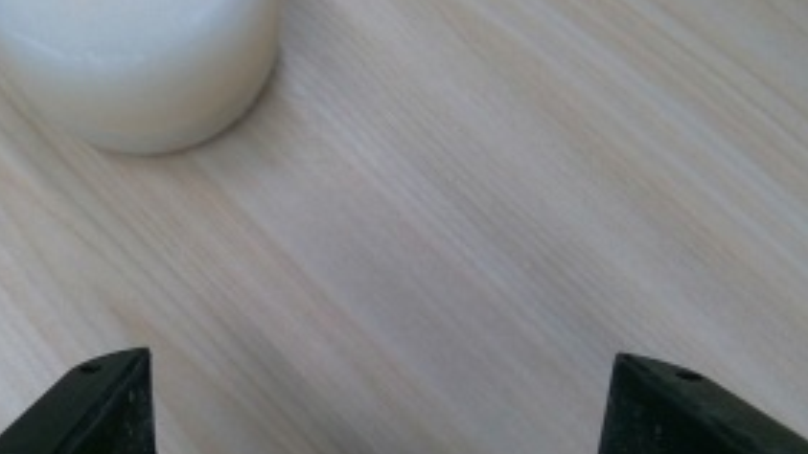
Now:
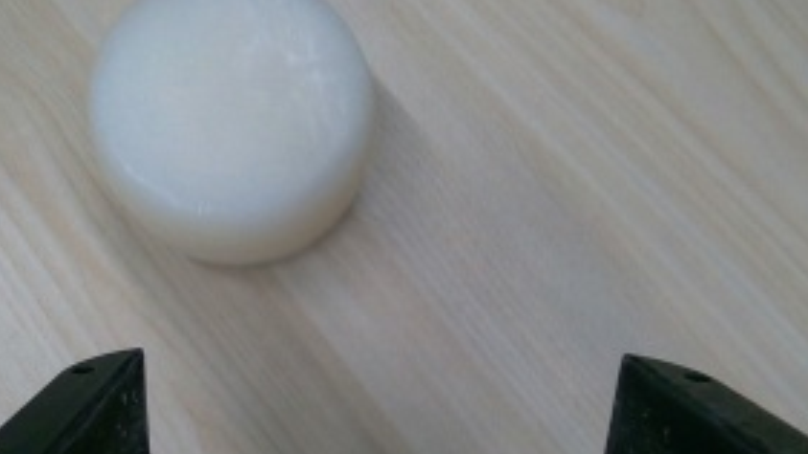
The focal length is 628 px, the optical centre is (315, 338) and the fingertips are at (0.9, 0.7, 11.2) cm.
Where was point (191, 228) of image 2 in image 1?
[84, 89]
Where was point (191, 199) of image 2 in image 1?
[73, 49]
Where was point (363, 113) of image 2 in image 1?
out of view
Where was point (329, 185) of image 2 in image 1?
[229, 26]
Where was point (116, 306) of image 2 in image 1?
[30, 212]
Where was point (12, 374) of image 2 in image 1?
out of view
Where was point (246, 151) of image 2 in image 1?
out of view
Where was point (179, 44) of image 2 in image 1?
out of view
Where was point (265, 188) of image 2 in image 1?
[155, 27]
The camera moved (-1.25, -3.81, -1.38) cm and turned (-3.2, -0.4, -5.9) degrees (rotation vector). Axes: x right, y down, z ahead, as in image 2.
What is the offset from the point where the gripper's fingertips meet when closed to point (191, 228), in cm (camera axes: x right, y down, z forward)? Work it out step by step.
Match in image 1: (84, 89)
Lens distortion: small
With the camera's turn undone = (84, 89) rotated by (3.2, 0.4, 5.9) degrees = (112, 25)
Parallax in y = 25 - 228 = -203 px
Pixels from centre = 25 - 338 = -313 px
Depth = (focal length * move down - pixels from centre * move ahead) / parallax = (628 * (-3.81) - (-313) * (-1.38)) / (-203) = (-2392.68 - 431.94) / (-203) = -2824.62 / (-203) = 13.9 cm
Right of the camera = (x - centre x) * depth / focal length = (191 - 315) * 13.9 / 628 = -2.7 cm
Down from the camera = (y - centre y) * depth / focal length = (228 - 338) * 13.9 / 628 = -2.4 cm
Offset = (right, down, depth) - fingertips = (-2.7, -2.4, 13.9) - (0.9, 0.7, 11.2) = (-3.6, -3.1, 2.7) cm
If I closed now, would that point be between the fingertips? no
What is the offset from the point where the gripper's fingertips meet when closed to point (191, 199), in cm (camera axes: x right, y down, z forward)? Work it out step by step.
Match in image 1: (73, 49)
Lens distortion: small
With the camera's turn undone = (73, 49) rotated by (3.2, 0.4, 5.9) degrees = (105, -18)
Parallax in y = -18 - 199 = -217 px
Pixels from centre = -18 - 338 = -356 px
Depth = (focal length * move down - pixels from centre * move ahead) / parallax = (628 * (-3.81) - (-356) * (-1.38)) / (-217) = (-2392.68 - 491.28) / (-217) = -2883.96 / (-217) = 13.3 cm
Right of the camera = (x - centre x) * depth / focal length = (191 - 315) * 13.3 / 628 = -2.6 cm
Down from the camera = (y - centre y) * depth / focal length = (199 - 338) * 13.3 / 628 = -2.9 cm
Offset = (right, down, depth) - fingertips = (-2.6, -2.9, 13.3) - (0.9, 0.7, 11.2) = (-3.5, -3.6, 2.1) cm
If I closed now, would that point be between the fingertips? no
